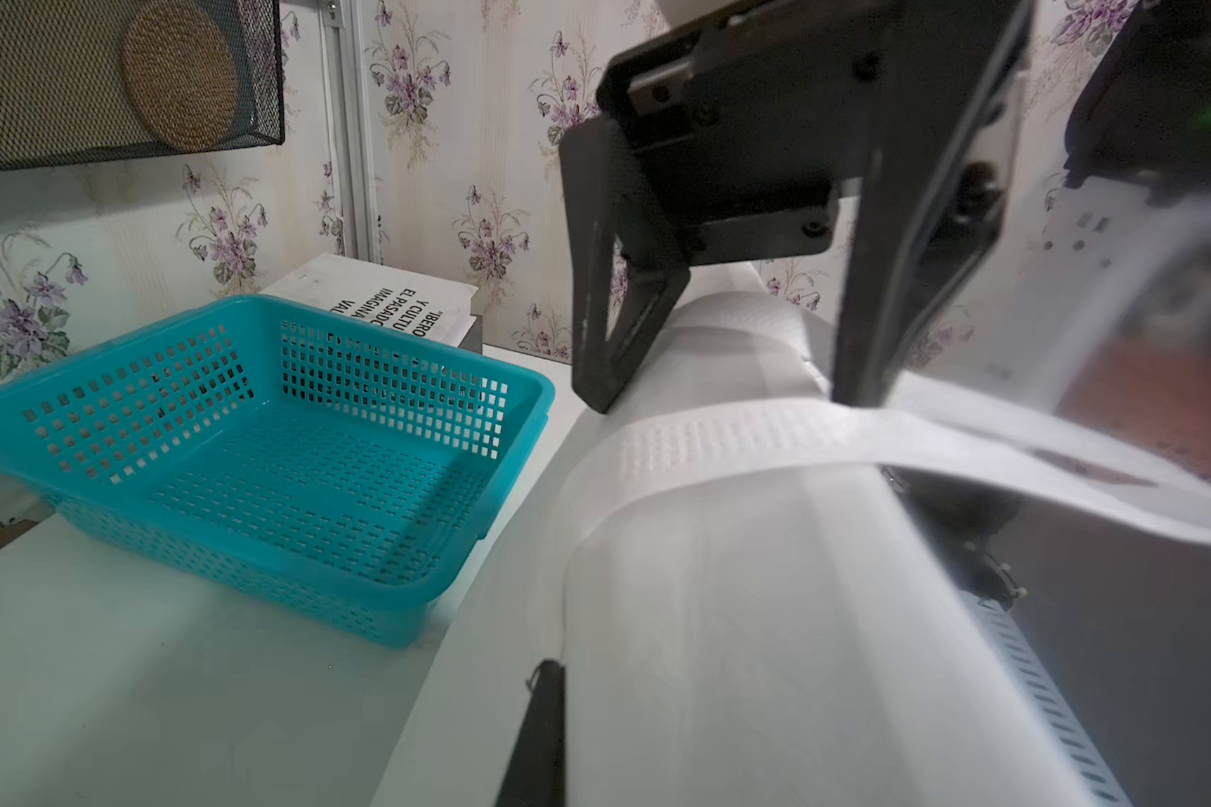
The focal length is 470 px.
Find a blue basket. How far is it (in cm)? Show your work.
Location: (279, 446)
Edges: (182, 568), (282, 300)
Size in pixels = sqrt((282 - 182)**2 + (568 - 300)**2) = 286 px
True size ~ 26.1 cm
Distance = focal length * true size / size in pixels = 470 * 26.1 / 286 = 42.9 cm
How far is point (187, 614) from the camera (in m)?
0.33
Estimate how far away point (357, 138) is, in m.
0.68
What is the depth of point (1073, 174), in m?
0.31
